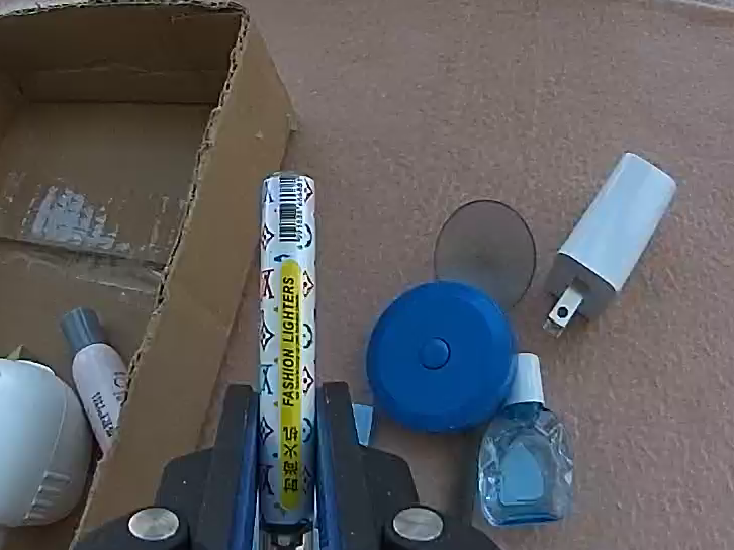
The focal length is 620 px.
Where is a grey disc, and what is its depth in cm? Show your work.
Location: (484, 243)
Edge pixels: (440, 226), (537, 273)
Size in the image = sqrt((537 - 440)^2 + (273 - 226)^2) = 108 px
Physical size ≈ 3.8 cm
Depth = focal length * physical size / size in the image = 620 * 3.8 / 108 = 21.8 cm
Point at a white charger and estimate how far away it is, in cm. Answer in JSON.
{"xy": [612, 234], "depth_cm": 17.4}
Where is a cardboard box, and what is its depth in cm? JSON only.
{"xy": [226, 145], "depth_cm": 19.6}
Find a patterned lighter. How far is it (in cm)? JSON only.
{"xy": [291, 338], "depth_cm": 11.1}
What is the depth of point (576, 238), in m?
0.178
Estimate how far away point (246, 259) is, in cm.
22.9
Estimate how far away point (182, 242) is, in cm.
17.7
